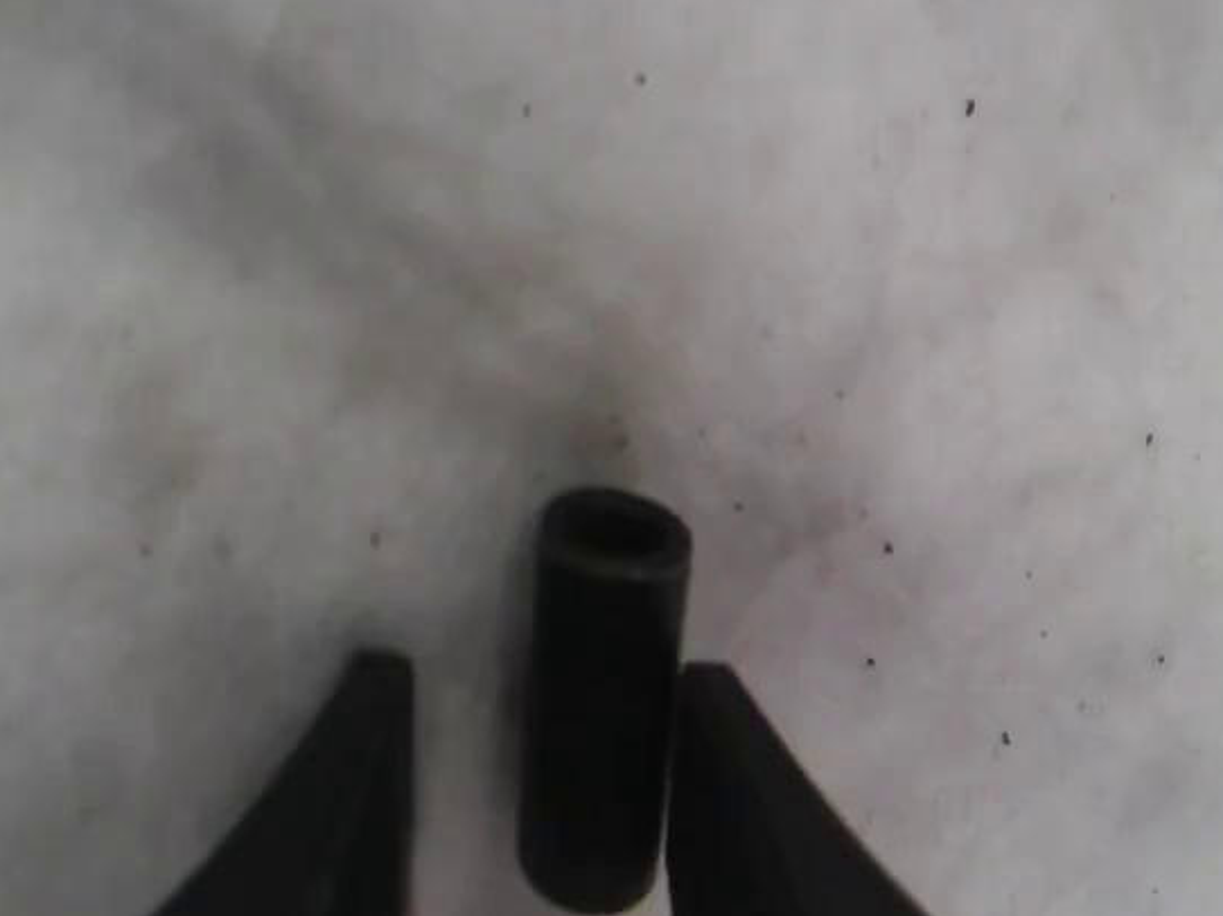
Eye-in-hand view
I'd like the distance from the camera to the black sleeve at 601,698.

11.3 cm

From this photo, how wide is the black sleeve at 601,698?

1.6 cm

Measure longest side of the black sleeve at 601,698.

4.7 cm

